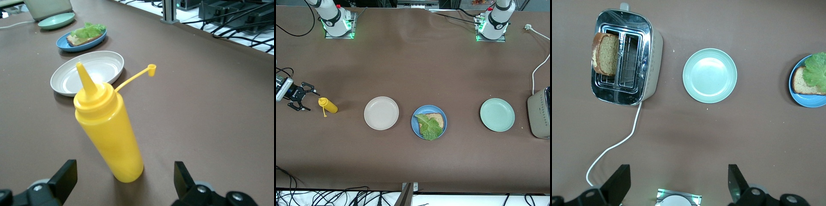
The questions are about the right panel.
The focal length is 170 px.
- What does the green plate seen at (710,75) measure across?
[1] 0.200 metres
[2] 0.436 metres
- [1] 0.200 metres
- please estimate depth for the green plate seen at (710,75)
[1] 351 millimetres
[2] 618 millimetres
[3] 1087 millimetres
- [2] 618 millimetres
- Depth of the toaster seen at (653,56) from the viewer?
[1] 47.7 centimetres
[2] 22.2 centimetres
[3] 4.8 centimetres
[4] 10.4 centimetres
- [1] 47.7 centimetres
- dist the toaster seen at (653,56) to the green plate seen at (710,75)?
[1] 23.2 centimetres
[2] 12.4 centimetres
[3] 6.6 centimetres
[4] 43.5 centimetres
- [1] 23.2 centimetres
